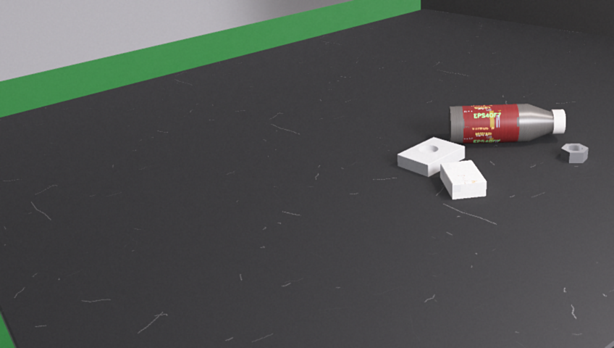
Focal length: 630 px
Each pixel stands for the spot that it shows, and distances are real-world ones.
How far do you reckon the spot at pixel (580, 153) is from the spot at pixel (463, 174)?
About 14.8 centimeters.
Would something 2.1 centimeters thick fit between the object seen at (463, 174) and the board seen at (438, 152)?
No.
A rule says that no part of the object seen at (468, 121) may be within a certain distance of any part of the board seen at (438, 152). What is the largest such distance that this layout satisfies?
About 1.0 centimeters.
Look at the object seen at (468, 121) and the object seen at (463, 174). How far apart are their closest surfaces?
About 7.2 centimeters.
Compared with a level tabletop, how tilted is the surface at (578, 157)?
About 89°.
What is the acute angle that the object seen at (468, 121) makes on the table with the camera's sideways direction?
About 8°.
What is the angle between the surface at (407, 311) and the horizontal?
About 0°.
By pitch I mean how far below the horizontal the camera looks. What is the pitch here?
About 25°.
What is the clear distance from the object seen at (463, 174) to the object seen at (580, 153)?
About 11.2 centimeters.
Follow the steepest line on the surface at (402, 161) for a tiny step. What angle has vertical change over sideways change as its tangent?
About 90°.
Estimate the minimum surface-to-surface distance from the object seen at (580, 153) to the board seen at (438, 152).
About 11.0 centimeters.
